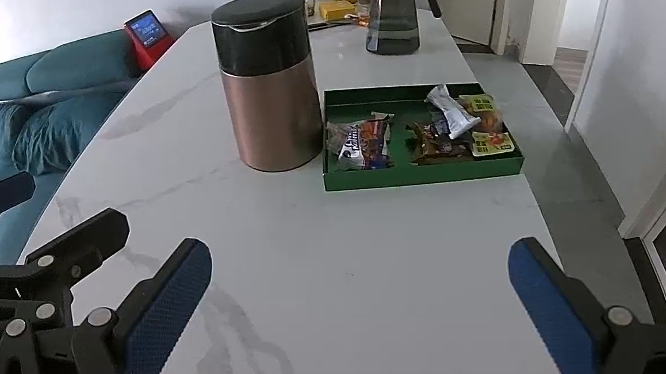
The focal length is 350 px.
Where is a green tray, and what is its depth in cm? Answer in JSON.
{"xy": [346, 107], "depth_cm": 65.4}
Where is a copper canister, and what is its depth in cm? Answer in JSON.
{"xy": [260, 31], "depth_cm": 40.0}
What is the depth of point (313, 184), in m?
0.507
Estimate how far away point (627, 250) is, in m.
1.159
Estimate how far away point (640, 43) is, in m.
1.094
